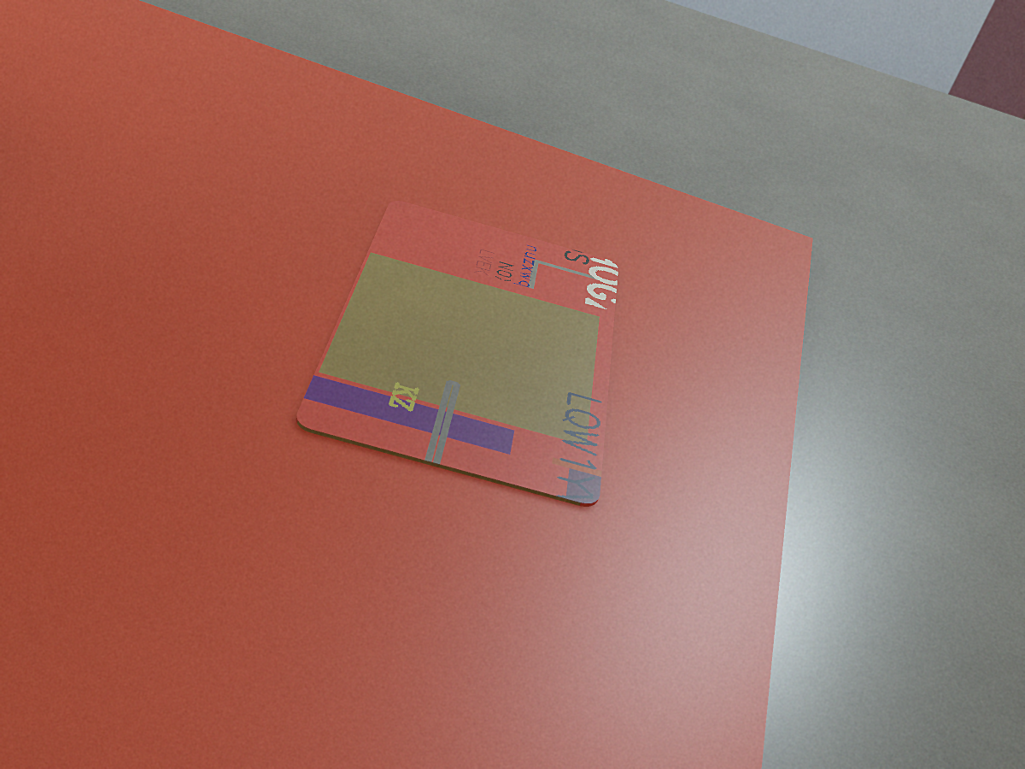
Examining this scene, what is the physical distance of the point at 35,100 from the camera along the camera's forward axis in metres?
0.27

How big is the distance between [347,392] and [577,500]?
0.04m

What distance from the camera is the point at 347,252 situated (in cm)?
25.0

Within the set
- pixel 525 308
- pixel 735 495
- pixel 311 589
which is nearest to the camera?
pixel 311 589

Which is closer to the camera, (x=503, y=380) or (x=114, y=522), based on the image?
(x=114, y=522)

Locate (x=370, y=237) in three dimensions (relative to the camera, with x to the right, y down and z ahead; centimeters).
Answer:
(-3.1, -3.2, 25.8)

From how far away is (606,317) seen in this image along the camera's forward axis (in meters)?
0.25

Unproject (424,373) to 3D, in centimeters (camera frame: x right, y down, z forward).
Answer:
(-1.6, -0.2, 22.2)

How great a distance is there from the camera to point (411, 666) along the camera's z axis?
16.9 cm

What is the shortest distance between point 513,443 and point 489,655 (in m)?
0.05

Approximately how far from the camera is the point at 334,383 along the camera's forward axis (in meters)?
0.21

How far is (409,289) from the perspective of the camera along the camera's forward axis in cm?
24.4

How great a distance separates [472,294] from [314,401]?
53 mm

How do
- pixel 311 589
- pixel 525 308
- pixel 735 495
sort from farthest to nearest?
pixel 525 308 > pixel 735 495 > pixel 311 589

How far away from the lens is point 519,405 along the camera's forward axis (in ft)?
0.73

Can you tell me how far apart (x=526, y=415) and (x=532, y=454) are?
11 millimetres

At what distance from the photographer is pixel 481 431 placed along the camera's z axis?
213mm

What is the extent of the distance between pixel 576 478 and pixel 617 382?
34 mm

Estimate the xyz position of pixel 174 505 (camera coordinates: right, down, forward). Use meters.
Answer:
(-0.051, 0.018, 0.181)

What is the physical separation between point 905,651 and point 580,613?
5.9 centimetres

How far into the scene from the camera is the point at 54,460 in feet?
0.60

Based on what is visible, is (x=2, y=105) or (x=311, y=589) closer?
(x=311, y=589)

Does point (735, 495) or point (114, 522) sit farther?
point (735, 495)
